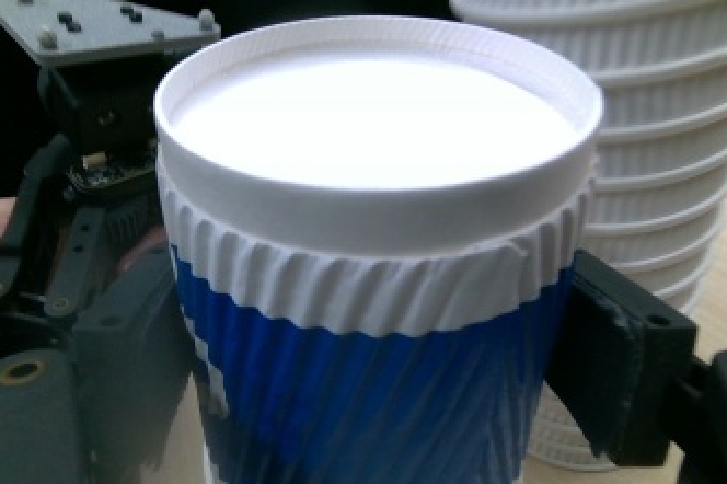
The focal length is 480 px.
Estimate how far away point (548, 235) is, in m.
0.056
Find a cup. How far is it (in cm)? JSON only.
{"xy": [371, 303], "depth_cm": 5.3}
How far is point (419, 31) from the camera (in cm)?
8.7
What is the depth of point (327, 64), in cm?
8.1
